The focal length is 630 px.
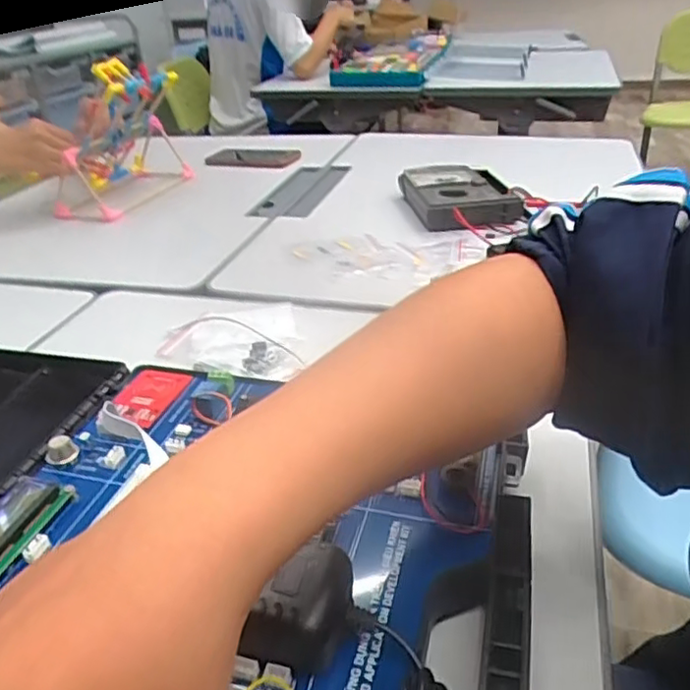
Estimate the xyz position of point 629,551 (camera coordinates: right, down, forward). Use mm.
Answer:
(310, 225, 684)

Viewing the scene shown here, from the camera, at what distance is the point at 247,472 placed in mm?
181

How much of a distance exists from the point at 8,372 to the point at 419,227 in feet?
1.554

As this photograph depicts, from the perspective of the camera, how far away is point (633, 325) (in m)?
0.241

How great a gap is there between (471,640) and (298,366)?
273mm

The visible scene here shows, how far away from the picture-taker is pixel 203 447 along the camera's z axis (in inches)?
7.88

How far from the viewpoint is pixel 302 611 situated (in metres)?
0.259

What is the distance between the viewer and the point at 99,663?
156 millimetres

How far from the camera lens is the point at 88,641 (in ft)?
0.515

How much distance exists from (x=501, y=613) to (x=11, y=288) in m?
0.631

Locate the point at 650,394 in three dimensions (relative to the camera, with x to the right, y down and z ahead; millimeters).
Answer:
(120, 19, 247)

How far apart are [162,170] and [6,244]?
0.260 m

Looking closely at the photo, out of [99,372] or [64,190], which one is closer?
[99,372]

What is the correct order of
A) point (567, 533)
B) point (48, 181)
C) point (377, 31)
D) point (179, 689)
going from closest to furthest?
1. point (179, 689)
2. point (567, 533)
3. point (48, 181)
4. point (377, 31)

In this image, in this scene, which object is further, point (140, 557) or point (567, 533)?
point (567, 533)

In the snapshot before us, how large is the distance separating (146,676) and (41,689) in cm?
2.4

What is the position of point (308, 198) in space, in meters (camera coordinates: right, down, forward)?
(-0.052, -0.206, 0.881)

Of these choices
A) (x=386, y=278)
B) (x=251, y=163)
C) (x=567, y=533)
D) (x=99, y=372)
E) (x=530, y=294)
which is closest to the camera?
(x=530, y=294)

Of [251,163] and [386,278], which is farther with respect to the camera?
[251,163]

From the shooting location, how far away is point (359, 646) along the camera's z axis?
27.8 cm

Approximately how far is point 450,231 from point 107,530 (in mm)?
608

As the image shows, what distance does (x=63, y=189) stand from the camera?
0.877 m

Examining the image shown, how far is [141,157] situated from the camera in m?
0.989
